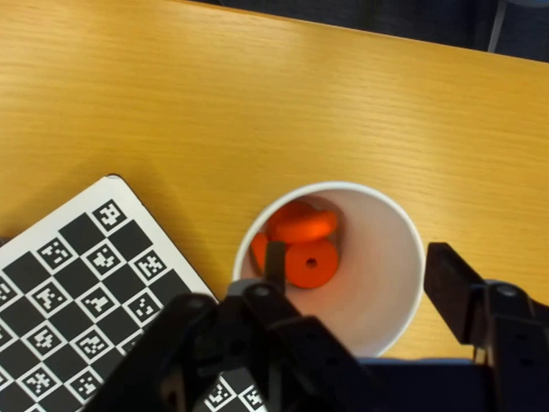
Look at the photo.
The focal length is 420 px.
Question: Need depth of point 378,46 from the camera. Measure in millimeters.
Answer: 288 millimeters

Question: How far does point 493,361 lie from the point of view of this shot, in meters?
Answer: 0.087 meters

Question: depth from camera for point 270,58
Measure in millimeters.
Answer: 280 millimeters

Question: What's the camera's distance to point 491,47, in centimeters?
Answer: 126.0 centimeters

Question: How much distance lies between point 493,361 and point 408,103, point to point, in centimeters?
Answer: 23.7 centimeters

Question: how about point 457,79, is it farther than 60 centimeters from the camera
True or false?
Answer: false

